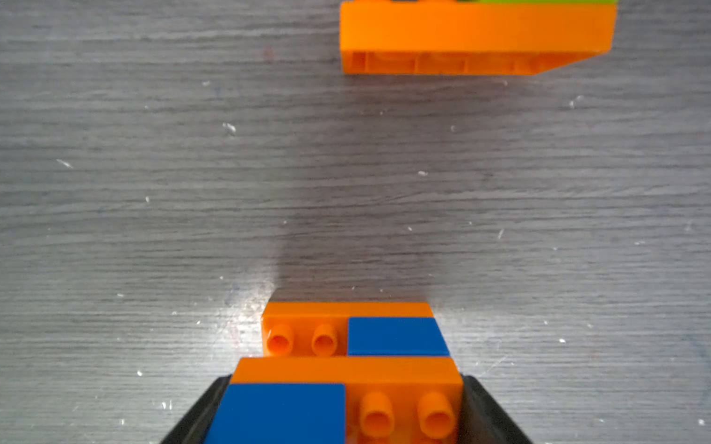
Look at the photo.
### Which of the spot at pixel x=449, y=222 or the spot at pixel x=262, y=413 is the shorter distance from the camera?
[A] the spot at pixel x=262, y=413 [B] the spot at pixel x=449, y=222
[A]

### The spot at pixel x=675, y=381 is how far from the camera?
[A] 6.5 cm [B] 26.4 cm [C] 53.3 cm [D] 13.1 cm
[D]

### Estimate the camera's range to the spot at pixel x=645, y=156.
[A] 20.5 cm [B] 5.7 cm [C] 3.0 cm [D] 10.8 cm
[D]

